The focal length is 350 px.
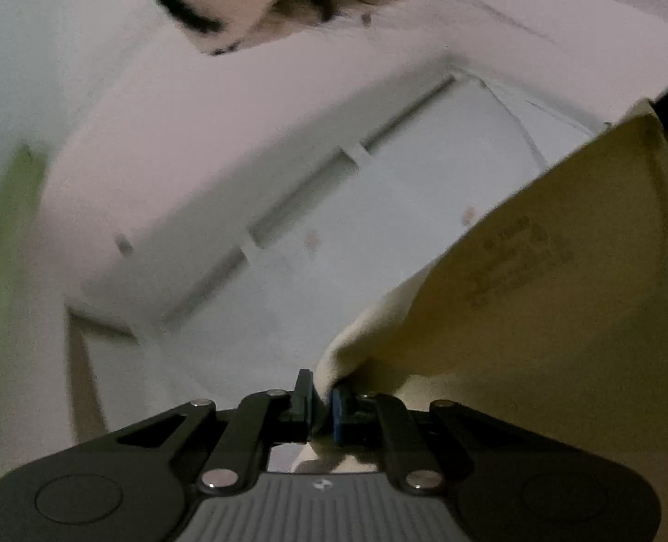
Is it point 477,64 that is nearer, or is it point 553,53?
point 553,53

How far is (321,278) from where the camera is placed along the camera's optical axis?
3.691 ft

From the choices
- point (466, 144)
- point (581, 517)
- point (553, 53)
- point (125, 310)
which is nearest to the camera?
point (581, 517)

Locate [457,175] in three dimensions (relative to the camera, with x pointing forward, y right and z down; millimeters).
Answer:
(1022, 389, -305)

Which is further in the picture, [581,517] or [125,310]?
[125,310]

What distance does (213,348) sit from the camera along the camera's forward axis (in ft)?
4.047

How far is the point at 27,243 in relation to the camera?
1.054 metres

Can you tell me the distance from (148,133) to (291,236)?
0.650 meters

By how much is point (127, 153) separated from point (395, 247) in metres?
0.982

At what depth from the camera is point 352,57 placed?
105.1 centimetres

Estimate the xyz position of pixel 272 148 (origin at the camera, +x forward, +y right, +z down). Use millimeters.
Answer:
(1187, -217, -444)

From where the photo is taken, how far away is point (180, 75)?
0.940m

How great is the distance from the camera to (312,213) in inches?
49.61

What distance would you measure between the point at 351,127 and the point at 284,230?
464 mm

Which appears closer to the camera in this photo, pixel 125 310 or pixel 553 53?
pixel 553 53

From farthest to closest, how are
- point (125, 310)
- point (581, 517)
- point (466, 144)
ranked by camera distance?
point (125, 310) → point (466, 144) → point (581, 517)

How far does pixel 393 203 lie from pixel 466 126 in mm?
403

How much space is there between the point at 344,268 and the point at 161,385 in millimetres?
926

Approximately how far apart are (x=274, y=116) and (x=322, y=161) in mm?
257

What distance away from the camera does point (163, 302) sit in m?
1.414

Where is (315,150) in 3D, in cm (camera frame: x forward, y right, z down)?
(123.7, -6.5, -45.1)

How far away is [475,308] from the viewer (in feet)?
0.406

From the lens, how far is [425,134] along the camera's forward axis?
3.791ft
